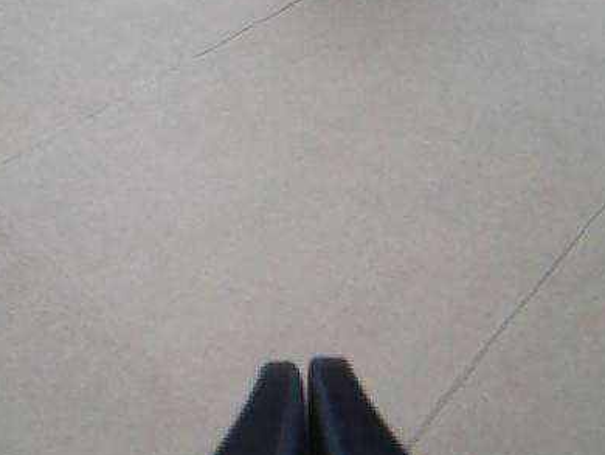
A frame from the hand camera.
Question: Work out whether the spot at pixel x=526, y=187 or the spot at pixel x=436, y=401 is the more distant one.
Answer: The spot at pixel x=526, y=187

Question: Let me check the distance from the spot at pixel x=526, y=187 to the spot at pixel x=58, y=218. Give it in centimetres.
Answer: 20.7 cm

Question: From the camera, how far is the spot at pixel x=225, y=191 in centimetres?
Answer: 32.6 cm

